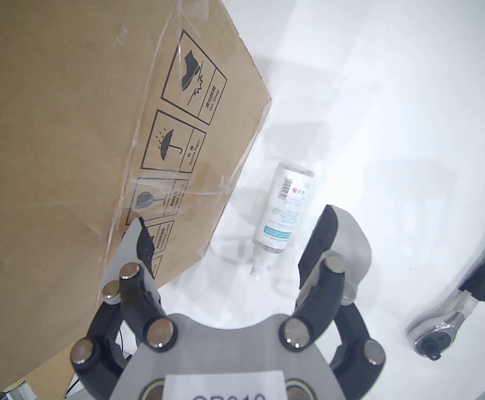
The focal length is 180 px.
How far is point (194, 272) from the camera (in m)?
0.296
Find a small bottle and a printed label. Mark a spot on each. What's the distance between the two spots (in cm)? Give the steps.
Small bottle: at (292, 182), depth ≈ 18.5 cm
Printed label: at (174, 145), depth ≈ 11.8 cm
Gap in the image plane ≈ 9.7 cm
Depth gap = 18.5 - 11.8 = 6.7 cm
Total distance = sqrt(gap in the image plane^2 + depth gap^2) = sqrt(9.7^2 + 6.7^2) = 11.8 cm
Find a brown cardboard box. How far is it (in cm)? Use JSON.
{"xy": [145, 100], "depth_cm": 8.6}
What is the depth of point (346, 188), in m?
0.201
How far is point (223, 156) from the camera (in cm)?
18.3
